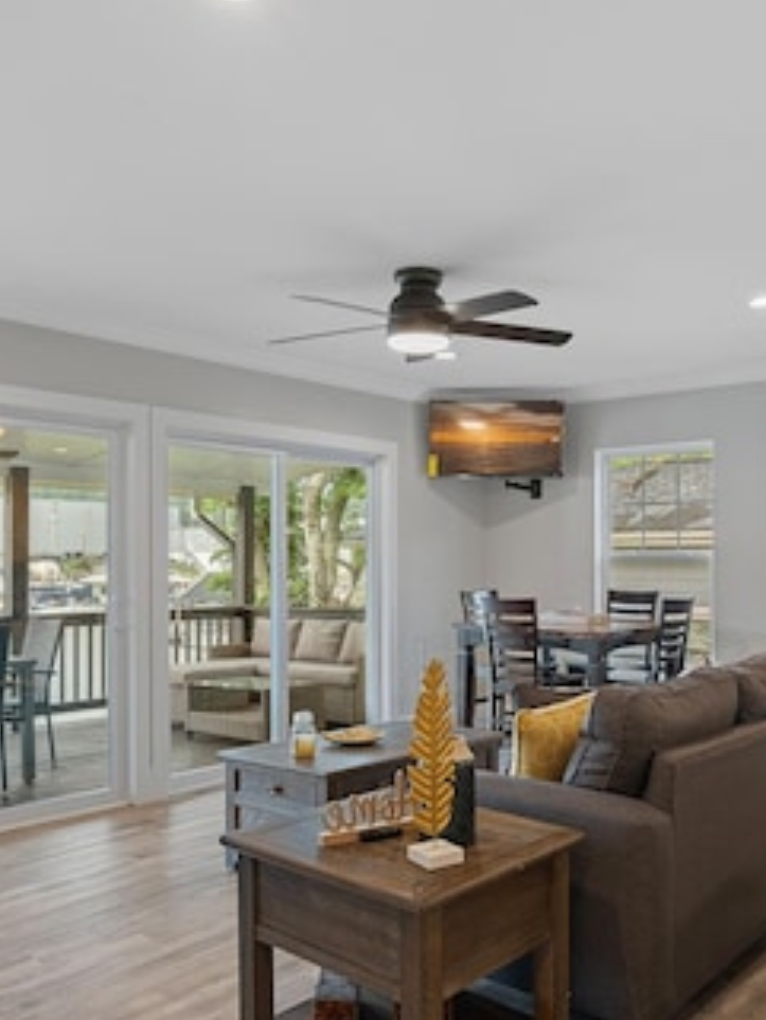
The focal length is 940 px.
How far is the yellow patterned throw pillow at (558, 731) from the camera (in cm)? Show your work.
Edge pixels: (558, 701), (557, 782)
Physical size ≈ 24.7 cm
Apparent size = √((558 − 557)² + (782 − 701)²) = 81 px
Distance = focal length × physical size ÷ apparent size = 940 × 24.7 ÷ 81 = 286.6 cm
